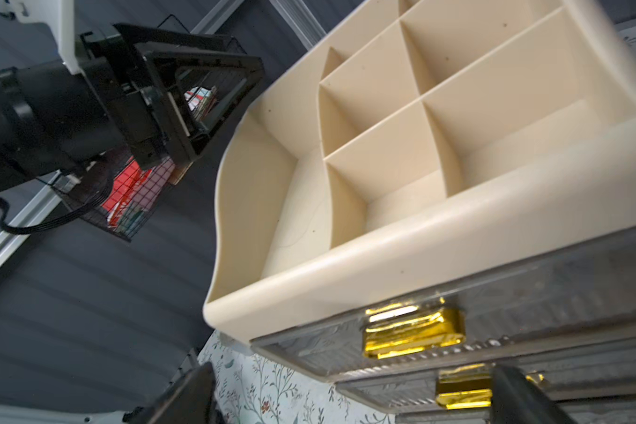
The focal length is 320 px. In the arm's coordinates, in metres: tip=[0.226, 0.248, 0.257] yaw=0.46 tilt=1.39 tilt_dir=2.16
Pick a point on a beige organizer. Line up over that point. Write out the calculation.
Beige organizer: at (470, 137)
Where the gripper would land: below the image
Gap right in the image ≈ 0.059 m
Gap up in the image ≈ 0.104 m
Image right, in the arm's axes = (cos(yaw), sin(yaw)) = (cos(0.46), sin(0.46)) = (0.896, 0.444)
Image up, in the arm's axes = (-sin(yaw), cos(yaw)) = (-0.444, 0.896)
Move = gap right × image right + gap up × image up = 0.059 × (0.896, 0.444) + 0.104 × (-0.444, 0.896) = (0.007, 0.119) m
Target = tip + move = (0.226, 0.248) + (0.007, 0.119) = (0.233, 0.367) m
Length of the move = √(0.007² + 0.119²) = 0.119 m
Lined up to begin with (within 0.02 m)? 0.119 ≥ 0.02, so no
